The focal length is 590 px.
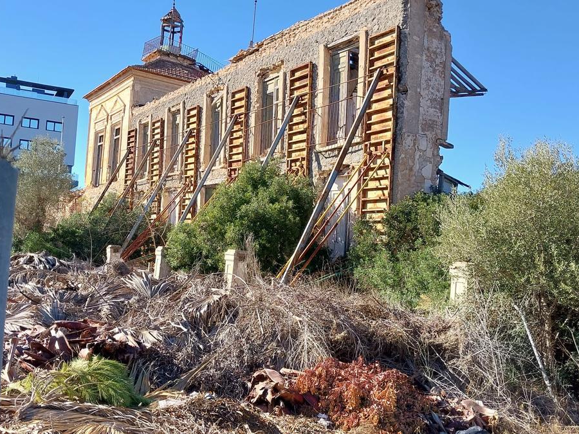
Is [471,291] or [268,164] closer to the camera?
[471,291]

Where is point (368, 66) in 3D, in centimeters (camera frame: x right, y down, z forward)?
(178, -338, 1329)

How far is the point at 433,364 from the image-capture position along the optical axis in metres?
7.23

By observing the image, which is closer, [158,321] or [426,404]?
[426,404]

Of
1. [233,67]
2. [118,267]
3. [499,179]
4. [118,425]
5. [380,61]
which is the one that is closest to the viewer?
[118,425]

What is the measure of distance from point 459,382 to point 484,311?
1026 millimetres

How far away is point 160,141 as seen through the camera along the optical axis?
74.3ft

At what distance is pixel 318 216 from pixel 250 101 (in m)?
5.86

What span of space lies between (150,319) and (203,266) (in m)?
5.63

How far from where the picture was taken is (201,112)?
2030 centimetres

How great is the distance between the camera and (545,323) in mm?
8080

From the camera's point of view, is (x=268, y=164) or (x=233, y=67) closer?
(x=268, y=164)

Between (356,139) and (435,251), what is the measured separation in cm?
478

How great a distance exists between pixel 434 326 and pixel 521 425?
65.5 inches

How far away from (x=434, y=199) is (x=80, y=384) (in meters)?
8.20

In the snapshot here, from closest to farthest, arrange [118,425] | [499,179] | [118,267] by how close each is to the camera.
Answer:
1. [118,425]
2. [499,179]
3. [118,267]

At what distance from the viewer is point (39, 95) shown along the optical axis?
170 feet

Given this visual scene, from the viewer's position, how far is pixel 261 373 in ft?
20.5

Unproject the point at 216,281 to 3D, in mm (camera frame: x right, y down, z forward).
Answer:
(-1122, 988, 8968)

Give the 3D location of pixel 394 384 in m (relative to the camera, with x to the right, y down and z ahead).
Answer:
(1.01, 1.63, 5.76)

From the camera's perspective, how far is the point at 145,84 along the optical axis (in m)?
25.9

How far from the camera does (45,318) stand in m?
7.10

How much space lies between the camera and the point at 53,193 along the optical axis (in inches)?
867
